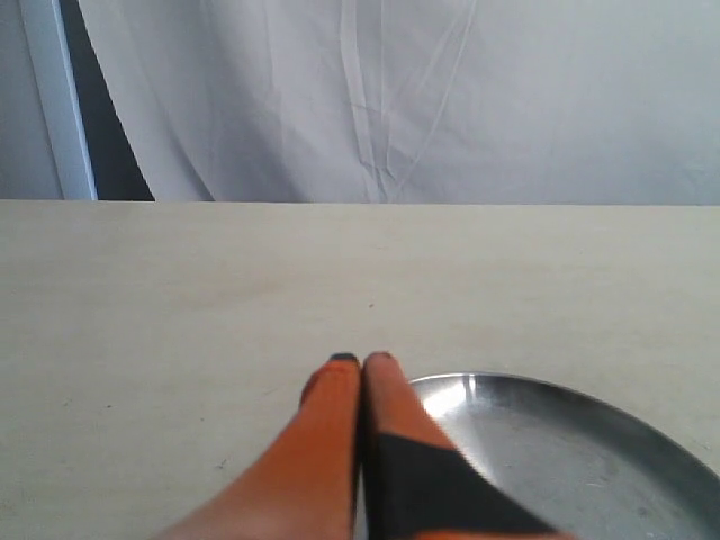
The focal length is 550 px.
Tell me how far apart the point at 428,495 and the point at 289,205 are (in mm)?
613

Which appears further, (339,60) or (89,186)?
(89,186)

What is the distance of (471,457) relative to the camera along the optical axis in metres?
0.339

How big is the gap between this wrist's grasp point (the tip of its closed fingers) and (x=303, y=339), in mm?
321

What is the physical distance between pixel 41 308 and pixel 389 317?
0.283m

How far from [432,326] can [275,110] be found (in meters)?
0.423

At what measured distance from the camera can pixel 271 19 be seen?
708 millimetres

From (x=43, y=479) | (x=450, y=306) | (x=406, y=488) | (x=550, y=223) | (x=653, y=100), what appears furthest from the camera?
(x=653, y=100)

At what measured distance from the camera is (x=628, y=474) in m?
0.333

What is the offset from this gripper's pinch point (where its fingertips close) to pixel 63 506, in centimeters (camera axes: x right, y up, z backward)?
(-15.7, -10.7, -17.7)

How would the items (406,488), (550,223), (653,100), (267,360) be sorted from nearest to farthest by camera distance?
(406,488)
(267,360)
(550,223)
(653,100)

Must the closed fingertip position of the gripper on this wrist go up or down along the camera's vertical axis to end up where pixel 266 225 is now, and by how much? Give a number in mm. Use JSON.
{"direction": "up", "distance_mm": 54}

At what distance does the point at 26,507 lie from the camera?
0.964 ft

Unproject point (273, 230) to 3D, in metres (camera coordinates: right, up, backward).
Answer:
(-0.091, 0.016, -0.604)

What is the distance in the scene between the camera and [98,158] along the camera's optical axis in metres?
0.923

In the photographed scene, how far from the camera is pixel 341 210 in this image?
0.660m

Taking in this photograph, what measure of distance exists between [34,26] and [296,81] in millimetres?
434

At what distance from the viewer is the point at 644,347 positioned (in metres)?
0.452

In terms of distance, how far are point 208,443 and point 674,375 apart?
0.340 metres

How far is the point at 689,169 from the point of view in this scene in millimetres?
800

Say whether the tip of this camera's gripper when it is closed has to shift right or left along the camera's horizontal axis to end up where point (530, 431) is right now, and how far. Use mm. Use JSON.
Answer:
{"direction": "right", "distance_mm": 110}

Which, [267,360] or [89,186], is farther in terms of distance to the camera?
[89,186]

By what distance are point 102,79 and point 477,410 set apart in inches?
24.94

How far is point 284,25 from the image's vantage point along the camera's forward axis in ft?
2.332

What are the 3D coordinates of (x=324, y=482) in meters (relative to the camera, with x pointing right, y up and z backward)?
(-0.004, -0.030, -0.070)

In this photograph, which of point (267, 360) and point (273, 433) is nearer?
point (273, 433)

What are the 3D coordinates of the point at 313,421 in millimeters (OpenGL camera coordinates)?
(-7, -27, -86)
